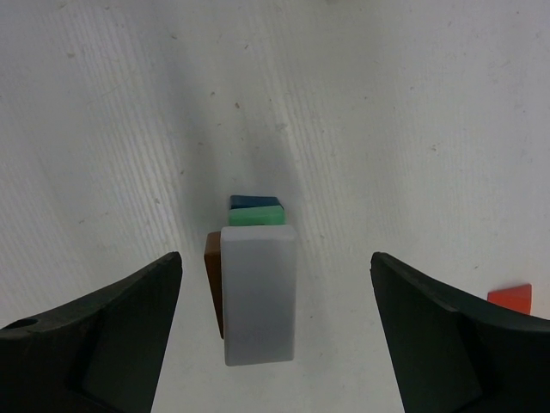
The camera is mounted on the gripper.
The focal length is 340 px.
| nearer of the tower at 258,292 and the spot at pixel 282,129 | tower at 258,292 |
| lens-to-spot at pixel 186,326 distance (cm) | 23 |
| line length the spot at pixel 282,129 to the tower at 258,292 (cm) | 11 |
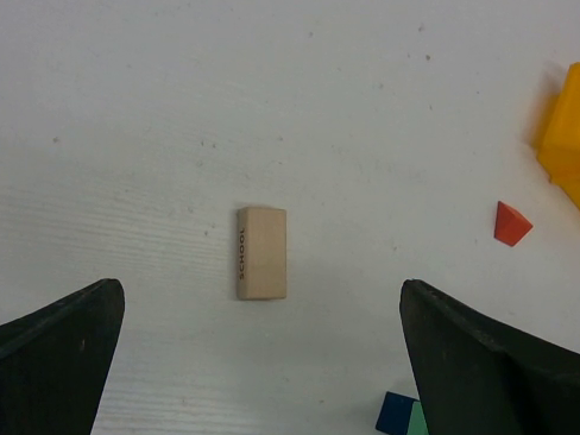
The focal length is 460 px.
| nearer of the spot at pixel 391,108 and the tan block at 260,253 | tan block at 260,253 |
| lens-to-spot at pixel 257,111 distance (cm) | 33 |
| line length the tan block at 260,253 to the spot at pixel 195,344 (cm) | 7 |
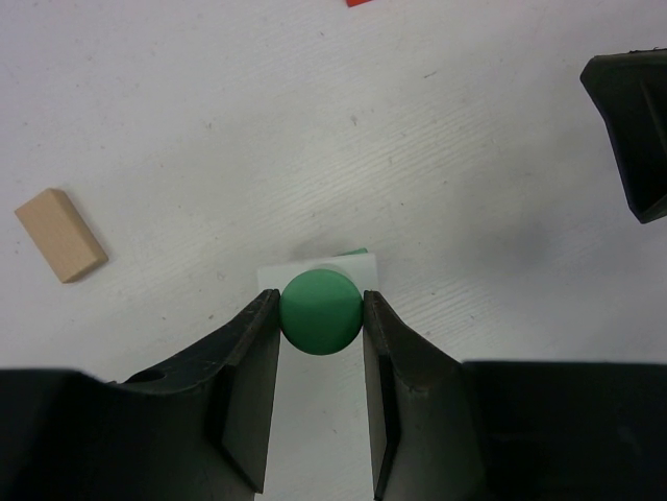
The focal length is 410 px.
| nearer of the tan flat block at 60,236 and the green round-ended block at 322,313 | green round-ended block |
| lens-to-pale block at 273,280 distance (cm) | 20 |
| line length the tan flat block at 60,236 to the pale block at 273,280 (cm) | 17 |
